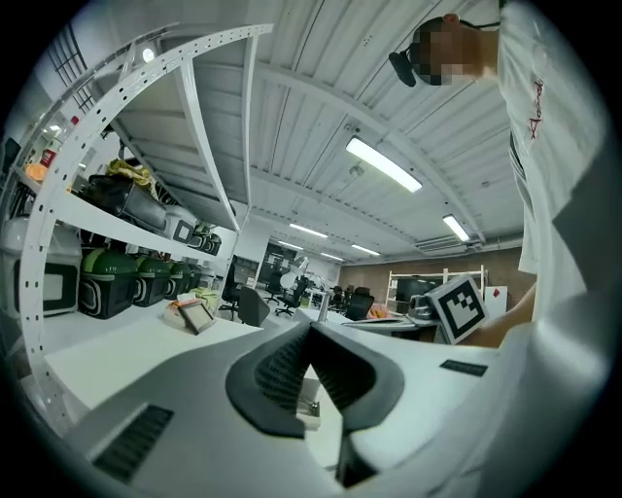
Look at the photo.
Please tell me whether pixel (386, 197) or pixel (433, 266) is farther from the camera.

pixel (433, 266)

Please tell me whether pixel (363, 143) or pixel (269, 269) is farther from the camera.

pixel (269, 269)

Please tell me whether pixel (265, 294) or pixel (349, 192) is farther from the camera.

pixel (265, 294)

If I'm looking through this camera, how far away is pixel (248, 237)? Measure in metres.

4.64 m

Judging from the image, how far is pixel (386, 197) from pixel (433, 266)? Measure in metres.

3.00 m

distance pixel (269, 269) and pixel (349, 192)
Measure in metres.

3.22 m

